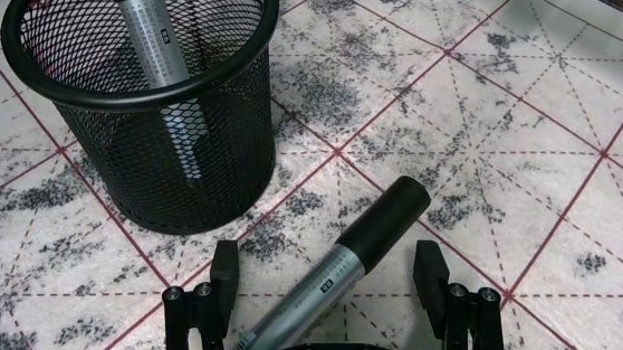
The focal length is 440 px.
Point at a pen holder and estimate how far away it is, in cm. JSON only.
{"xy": [163, 136], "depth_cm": 14.3}
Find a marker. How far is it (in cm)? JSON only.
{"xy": [342, 267], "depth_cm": 17.6}
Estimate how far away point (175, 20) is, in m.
0.207
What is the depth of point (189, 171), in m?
0.162
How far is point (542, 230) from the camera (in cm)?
20.2
